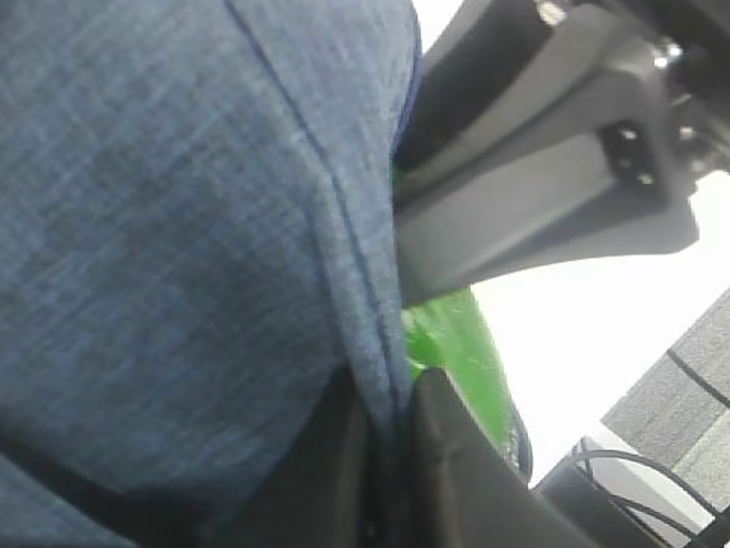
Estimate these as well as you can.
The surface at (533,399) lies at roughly three hundred eighty-four millimetres from the camera.
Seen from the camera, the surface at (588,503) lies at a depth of six hundred ninety-seven millimetres.
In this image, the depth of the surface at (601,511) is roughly six hundred eighty-nine millimetres.
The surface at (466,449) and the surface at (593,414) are three hundred thirty-one millimetres apart.
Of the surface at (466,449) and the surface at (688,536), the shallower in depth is the surface at (466,449).
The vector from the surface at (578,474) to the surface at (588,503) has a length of thirty-two millimetres.
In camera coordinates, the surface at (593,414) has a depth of four hundred millimetres.
